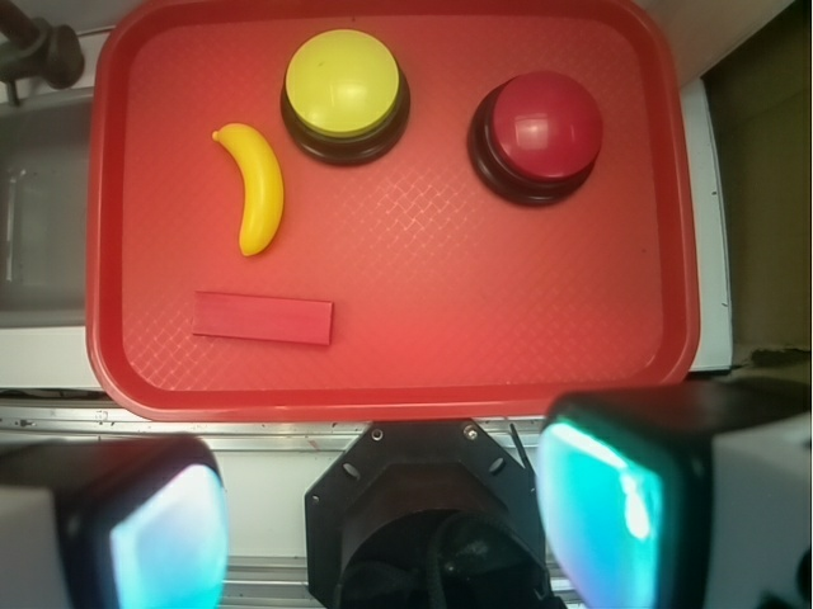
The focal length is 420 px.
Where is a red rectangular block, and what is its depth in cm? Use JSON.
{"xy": [263, 319], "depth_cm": 27.6}
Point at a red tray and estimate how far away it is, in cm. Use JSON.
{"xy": [508, 319], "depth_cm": 28.7}
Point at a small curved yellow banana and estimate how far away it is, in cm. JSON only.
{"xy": [257, 189], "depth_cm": 26.8}
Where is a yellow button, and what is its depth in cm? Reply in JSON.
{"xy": [341, 79], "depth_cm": 25.1}
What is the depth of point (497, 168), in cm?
27.0
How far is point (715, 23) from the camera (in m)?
0.243
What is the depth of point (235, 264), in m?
0.285
